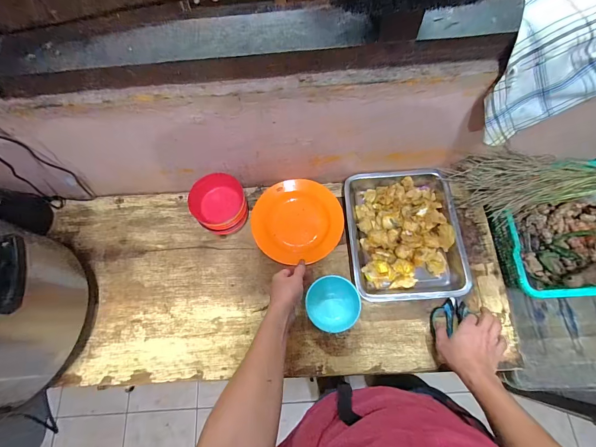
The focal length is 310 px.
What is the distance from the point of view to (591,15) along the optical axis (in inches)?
16.73

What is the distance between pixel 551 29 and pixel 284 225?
569mm

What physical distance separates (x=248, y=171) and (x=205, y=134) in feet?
0.520

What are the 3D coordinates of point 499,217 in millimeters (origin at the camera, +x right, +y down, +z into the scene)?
(465, -14, 706)

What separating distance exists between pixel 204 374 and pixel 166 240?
0.321m

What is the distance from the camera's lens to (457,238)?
26.68 inches

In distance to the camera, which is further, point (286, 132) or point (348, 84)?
point (286, 132)

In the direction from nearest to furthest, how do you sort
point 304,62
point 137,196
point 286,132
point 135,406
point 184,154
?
point 304,62, point 286,132, point 184,154, point 137,196, point 135,406

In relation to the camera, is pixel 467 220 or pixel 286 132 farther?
pixel 467 220

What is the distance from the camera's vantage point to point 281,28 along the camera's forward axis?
1.504ft

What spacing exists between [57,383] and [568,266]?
114.9 cm

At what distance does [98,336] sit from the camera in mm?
676

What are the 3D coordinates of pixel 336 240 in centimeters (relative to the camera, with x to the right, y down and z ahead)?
(8.8, 3.9, 70.5)

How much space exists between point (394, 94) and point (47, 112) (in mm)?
572

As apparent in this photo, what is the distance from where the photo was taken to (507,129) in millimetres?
526

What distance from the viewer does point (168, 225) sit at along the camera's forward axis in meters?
0.769

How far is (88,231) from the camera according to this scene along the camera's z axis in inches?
30.45

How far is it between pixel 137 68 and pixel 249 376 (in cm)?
48.0

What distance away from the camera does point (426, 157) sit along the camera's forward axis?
704 mm

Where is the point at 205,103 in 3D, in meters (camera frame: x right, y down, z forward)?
(-0.154, -0.200, 0.509)

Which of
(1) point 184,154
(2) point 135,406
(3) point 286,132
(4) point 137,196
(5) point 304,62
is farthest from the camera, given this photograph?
(2) point 135,406

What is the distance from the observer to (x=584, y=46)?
1.433ft

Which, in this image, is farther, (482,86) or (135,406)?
(135,406)
